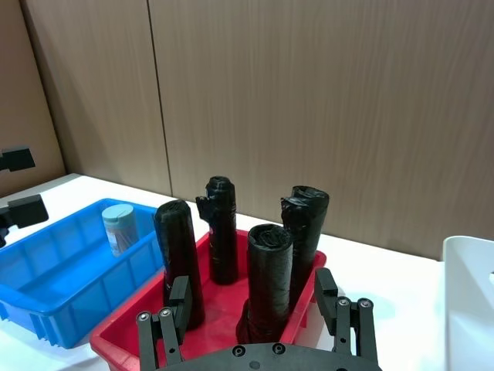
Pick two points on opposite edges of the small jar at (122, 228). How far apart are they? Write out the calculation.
Actual size ≈ 4.5 cm
Opposite edges: (107, 233), (135, 225)
Size in the image = √((135 - 107)² + (233 - 225)²) = 29 px
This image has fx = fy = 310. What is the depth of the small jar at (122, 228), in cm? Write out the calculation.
Depth = focal length × actual size / size in the image = 310 × 4.5 / 29 = 48.1 cm
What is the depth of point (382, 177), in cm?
49.6
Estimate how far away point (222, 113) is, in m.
0.596
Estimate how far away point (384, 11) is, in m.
0.414
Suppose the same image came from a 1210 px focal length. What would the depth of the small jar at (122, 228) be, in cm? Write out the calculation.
Depth = focal length × actual size / size in the image = 1210 × 4.5 / 29 = 187.8 cm
